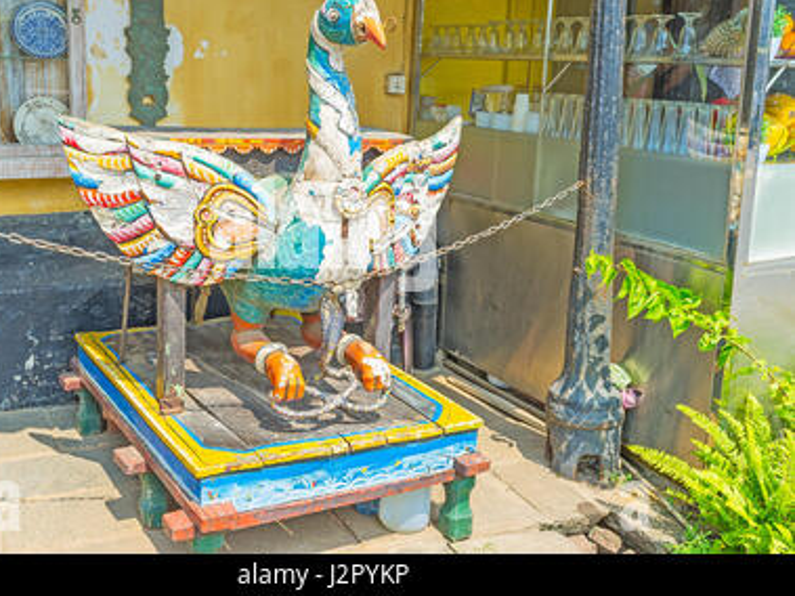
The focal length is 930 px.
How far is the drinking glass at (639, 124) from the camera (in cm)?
473.0
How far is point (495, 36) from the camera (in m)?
5.758
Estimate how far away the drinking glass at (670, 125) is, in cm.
456.2
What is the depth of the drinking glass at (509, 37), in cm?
567.6
